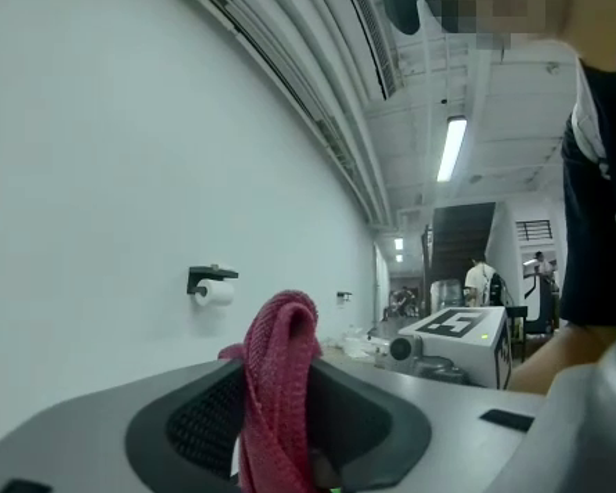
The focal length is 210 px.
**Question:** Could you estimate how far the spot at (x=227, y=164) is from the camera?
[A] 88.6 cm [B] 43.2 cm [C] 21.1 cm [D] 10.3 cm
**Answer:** [A] 88.6 cm

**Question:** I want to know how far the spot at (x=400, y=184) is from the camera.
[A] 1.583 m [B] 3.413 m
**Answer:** [B] 3.413 m

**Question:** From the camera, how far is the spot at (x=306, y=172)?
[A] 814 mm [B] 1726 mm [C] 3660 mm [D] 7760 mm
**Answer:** [B] 1726 mm

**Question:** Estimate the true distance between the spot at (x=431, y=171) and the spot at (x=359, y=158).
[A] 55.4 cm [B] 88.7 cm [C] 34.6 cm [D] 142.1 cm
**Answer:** [D] 142.1 cm

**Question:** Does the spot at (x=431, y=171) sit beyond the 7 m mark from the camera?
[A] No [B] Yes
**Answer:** [A] No

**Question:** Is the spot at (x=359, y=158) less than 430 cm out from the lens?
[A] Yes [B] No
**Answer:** [A] Yes

